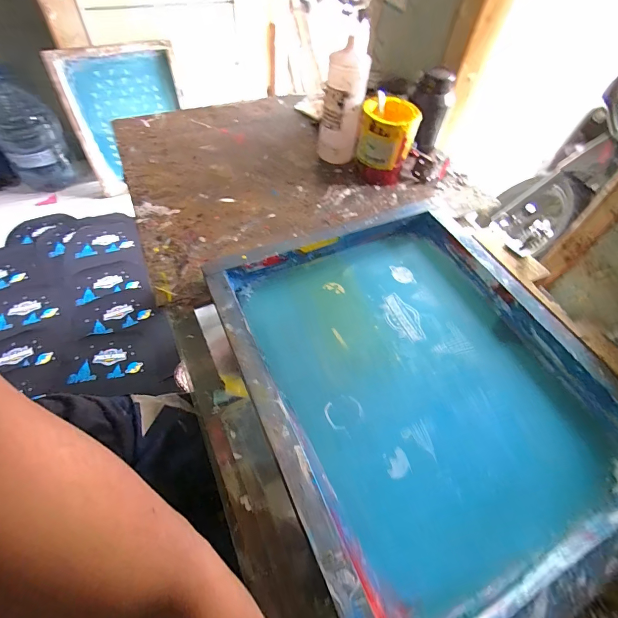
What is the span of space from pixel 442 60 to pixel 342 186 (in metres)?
0.364

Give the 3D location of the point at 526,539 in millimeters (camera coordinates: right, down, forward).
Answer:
(240, 253, 396)

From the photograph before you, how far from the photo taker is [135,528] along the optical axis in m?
0.187

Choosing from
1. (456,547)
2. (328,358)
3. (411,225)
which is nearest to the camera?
(456,547)

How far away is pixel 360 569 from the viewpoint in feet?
1.219

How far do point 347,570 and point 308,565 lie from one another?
0.175ft

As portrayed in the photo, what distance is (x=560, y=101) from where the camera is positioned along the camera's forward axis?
4.031ft

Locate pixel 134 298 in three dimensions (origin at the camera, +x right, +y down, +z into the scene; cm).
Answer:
(-63.9, -4.1, 130.1)

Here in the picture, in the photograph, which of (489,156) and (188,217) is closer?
(188,217)

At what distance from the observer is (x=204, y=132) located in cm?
84.2

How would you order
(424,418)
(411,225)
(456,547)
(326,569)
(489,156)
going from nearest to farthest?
(326,569), (456,547), (424,418), (411,225), (489,156)

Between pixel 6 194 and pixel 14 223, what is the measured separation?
14.4 cm

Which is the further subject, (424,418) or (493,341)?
(493,341)

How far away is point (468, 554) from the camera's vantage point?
0.385 m

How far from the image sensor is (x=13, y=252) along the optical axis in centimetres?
137.5

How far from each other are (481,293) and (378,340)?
0.702 ft

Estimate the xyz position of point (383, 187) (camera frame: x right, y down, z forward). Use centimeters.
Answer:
(16.1, -26.2, 75.5)

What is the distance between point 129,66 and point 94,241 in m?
0.701

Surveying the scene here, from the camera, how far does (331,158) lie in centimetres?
78.7

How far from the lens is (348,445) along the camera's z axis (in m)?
0.446

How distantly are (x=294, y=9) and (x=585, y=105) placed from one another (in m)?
1.444

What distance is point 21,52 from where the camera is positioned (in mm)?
1329

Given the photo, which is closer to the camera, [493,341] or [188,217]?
[493,341]
